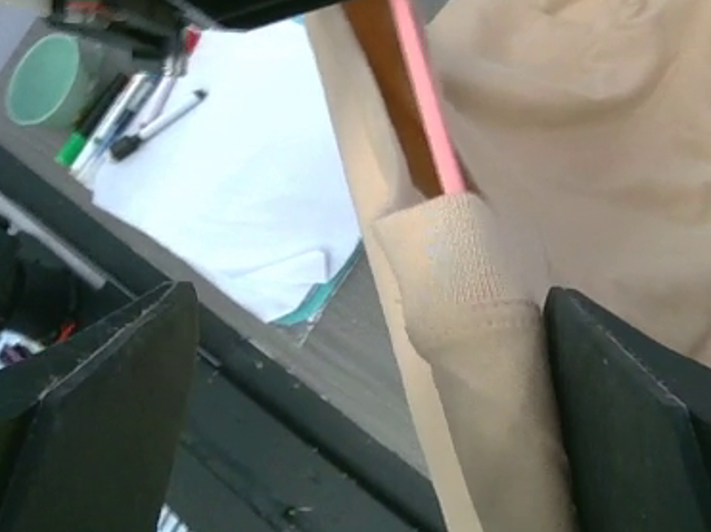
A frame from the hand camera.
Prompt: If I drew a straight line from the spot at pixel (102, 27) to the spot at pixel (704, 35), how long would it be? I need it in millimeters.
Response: 391 millimeters

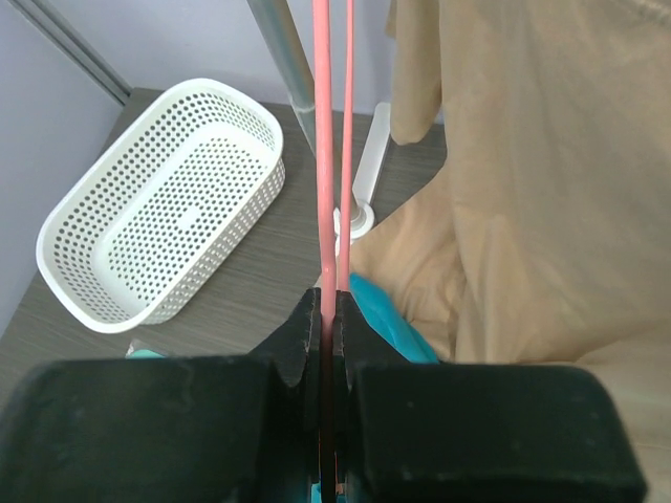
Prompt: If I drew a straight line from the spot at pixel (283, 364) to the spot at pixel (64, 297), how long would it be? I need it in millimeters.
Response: 548 millimeters

